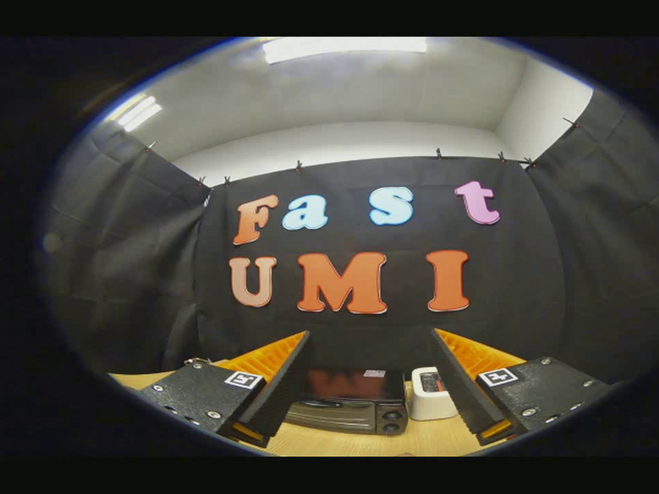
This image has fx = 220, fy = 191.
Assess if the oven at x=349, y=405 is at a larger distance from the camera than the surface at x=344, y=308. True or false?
False.
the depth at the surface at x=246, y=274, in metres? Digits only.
1.121
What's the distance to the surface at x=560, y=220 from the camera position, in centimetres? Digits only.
65.4
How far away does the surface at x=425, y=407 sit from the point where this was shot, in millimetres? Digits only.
399
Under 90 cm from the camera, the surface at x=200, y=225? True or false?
False.
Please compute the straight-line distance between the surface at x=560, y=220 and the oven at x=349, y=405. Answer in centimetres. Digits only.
128.3
